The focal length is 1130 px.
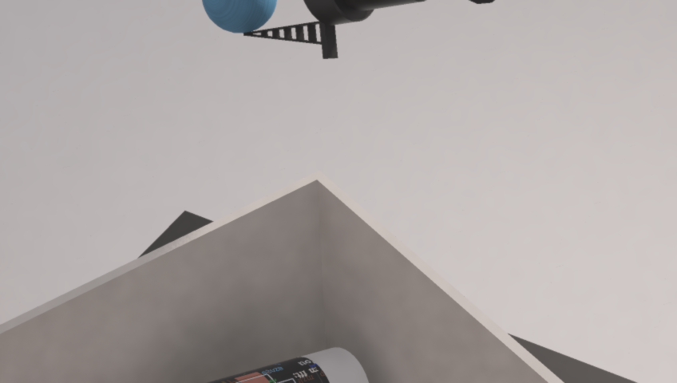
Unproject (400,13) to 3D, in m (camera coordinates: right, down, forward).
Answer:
(0.172, -0.493, 3.127)

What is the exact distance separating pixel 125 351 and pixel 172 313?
4.9 cm

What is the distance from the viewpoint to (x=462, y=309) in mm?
846

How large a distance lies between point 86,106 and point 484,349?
215.6cm

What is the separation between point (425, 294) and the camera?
0.884 m

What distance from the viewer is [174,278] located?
0.920 meters

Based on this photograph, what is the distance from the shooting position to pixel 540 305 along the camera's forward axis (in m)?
2.275

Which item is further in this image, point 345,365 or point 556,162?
point 556,162

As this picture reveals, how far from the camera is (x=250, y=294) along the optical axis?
98.9 centimetres

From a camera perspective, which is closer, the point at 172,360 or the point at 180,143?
the point at 172,360

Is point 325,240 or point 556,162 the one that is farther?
point 556,162

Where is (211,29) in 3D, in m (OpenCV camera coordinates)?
(-0.347, -0.444, 3.093)

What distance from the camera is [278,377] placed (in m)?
0.946

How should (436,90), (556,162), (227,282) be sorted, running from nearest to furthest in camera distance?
1. (227,282)
2. (556,162)
3. (436,90)

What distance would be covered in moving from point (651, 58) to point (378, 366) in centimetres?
212.0

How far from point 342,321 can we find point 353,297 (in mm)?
51

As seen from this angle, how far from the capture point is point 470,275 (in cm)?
234.4

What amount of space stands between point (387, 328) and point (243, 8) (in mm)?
301

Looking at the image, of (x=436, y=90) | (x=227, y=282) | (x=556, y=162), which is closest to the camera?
(x=227, y=282)

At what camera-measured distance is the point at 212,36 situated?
3069mm

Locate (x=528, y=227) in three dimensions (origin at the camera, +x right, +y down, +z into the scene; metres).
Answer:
(0.414, 0.079, 2.450)

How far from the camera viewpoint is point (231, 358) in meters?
1.021

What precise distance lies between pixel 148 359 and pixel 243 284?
10.3 centimetres
